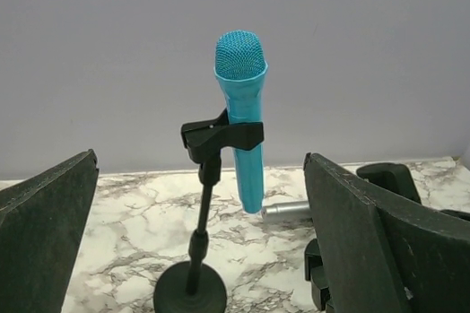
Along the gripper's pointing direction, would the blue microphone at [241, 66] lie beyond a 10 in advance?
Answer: no
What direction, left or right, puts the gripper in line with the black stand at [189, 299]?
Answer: left
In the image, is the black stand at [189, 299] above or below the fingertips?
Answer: below
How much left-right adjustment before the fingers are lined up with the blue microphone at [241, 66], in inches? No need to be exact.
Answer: 1 in to the right
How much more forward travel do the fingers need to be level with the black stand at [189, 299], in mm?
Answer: about 42 mm
